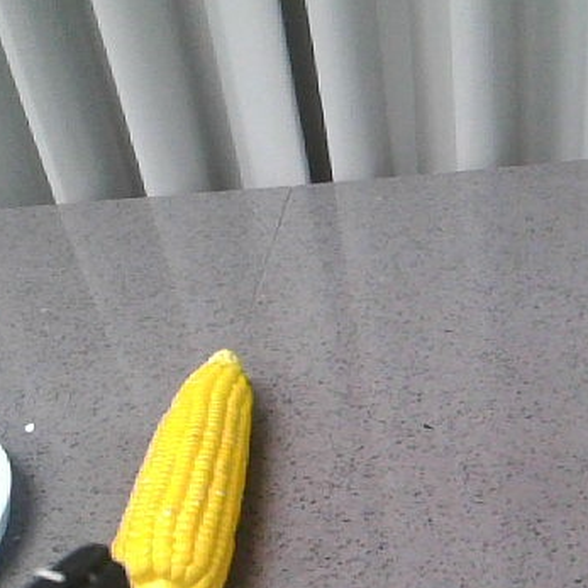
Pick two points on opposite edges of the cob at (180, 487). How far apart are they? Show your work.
Actual span: about 4.7 cm
Opposite edges: (140, 473), (239, 508)
Apparent span = sqrt((239 - 140)^2 + (508 - 473)^2) = 105 px
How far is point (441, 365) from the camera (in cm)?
49.2
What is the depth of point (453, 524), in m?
0.386
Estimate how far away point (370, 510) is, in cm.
39.9
